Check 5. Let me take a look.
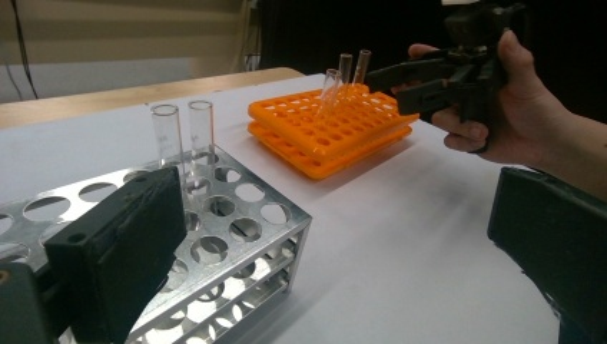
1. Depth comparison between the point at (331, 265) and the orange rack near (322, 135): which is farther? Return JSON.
{"estimate": "orange rack near (322, 135)"}
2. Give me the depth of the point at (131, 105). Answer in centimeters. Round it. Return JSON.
{"estimate_cm": 45}
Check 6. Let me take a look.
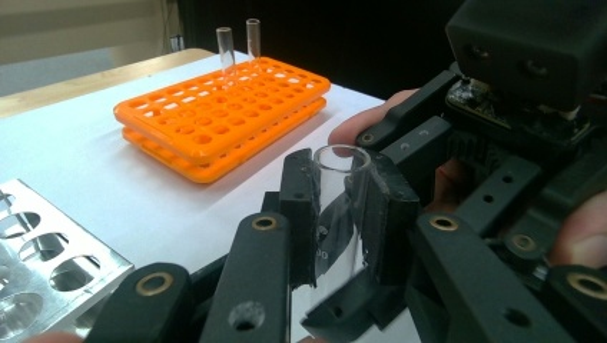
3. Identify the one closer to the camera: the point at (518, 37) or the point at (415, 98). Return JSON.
{"estimate": "point at (518, 37)"}
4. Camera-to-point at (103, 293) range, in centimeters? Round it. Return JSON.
{"estimate_cm": 14}
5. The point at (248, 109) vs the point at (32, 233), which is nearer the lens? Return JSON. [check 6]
{"estimate": "point at (32, 233)"}
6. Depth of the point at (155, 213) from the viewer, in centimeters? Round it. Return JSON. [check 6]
{"estimate_cm": 27}
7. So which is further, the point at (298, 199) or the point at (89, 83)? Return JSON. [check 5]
{"estimate": "point at (89, 83)"}
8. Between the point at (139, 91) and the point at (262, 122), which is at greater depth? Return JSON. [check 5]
{"estimate": "point at (139, 91)"}
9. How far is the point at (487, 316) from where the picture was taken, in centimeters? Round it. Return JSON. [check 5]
{"estimate_cm": 25}
